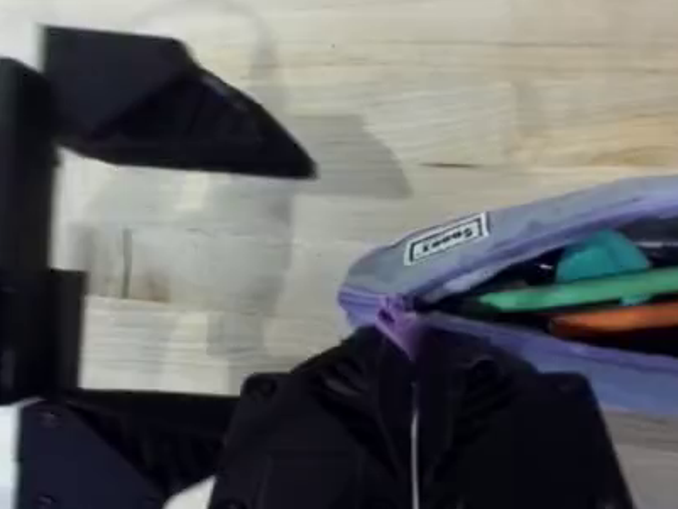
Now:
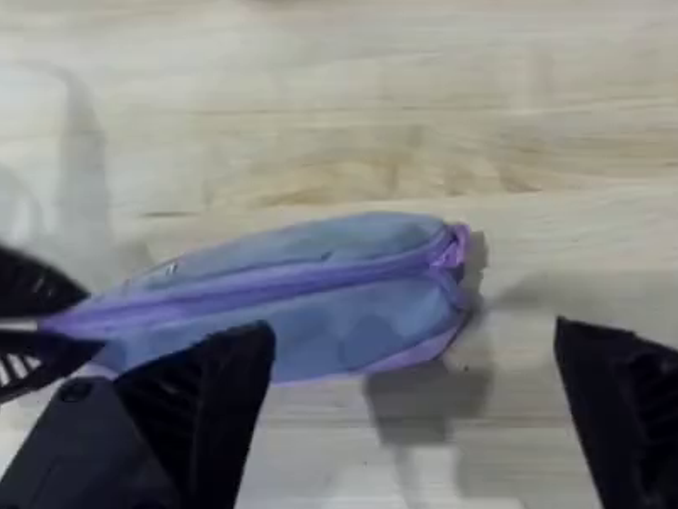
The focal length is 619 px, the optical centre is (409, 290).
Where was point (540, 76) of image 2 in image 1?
out of view
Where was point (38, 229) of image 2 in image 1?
hidden
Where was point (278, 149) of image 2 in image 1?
[604, 93]
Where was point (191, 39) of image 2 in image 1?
out of view
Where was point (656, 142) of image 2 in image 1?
out of view
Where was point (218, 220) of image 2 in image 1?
[519, 177]
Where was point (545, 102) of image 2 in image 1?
out of view
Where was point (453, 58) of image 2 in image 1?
out of view
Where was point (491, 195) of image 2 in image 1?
out of view
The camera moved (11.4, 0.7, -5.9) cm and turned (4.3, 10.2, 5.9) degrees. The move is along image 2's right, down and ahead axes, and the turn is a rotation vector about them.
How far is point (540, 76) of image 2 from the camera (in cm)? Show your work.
Same point in image 1: out of view, so can't triangulate
Depth ≈ 36.9 cm
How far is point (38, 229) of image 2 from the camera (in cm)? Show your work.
Same point in image 1: hidden, so can't triangulate
Depth ≈ 40.6 cm
